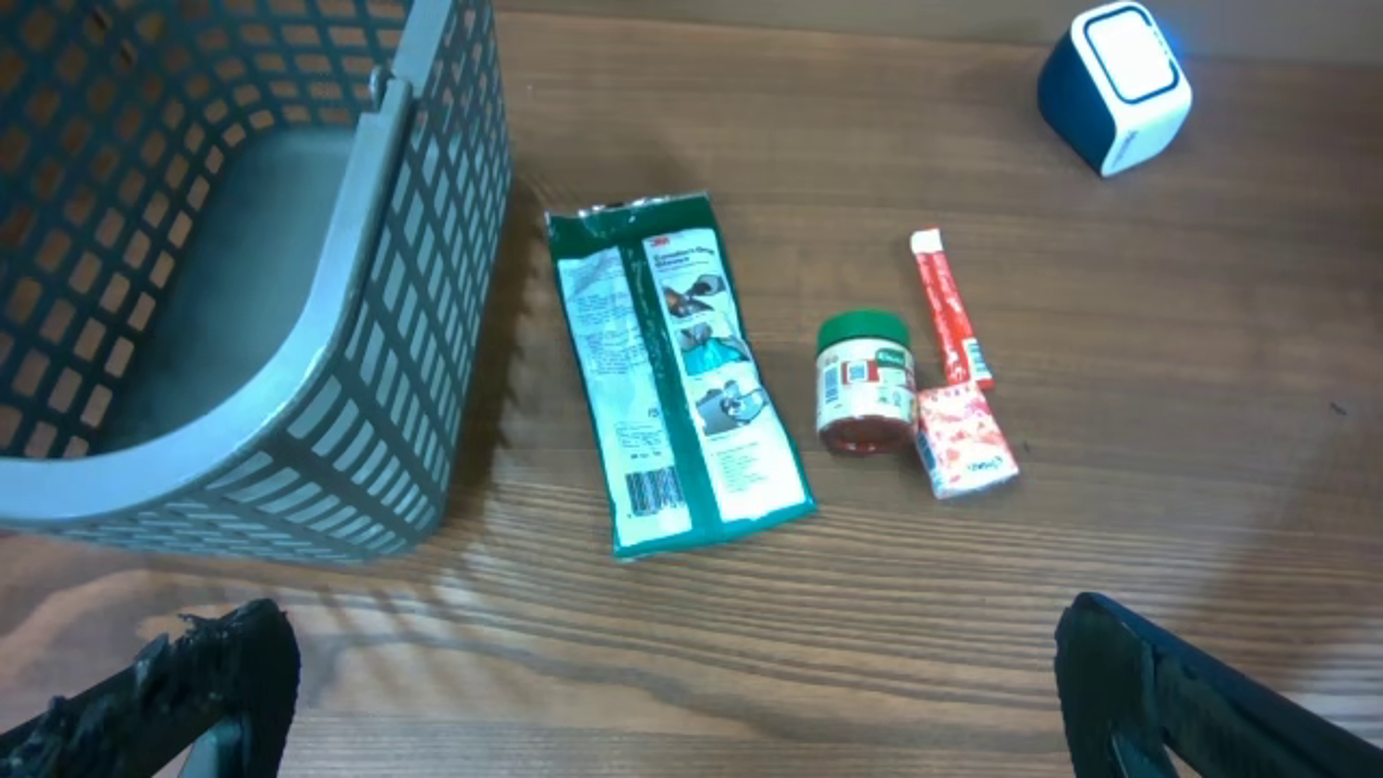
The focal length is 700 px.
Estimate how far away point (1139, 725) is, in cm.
7.3
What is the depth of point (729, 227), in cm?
59.6
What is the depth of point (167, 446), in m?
0.193
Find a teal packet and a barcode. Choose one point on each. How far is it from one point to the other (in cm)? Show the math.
Teal packet: at (699, 452), depth ~ 48.6 cm
Barcode: at (655, 489), depth ~ 47.3 cm
Difference in the image plane ~ 3.8 cm
Depth difference = 48.6 - 47.3 = 1.3 cm
Distance = sqrt(difference in the image plane**2 + depth difference**2) = sqrt(3.8**2 + 1.3**2) = 4.0 cm
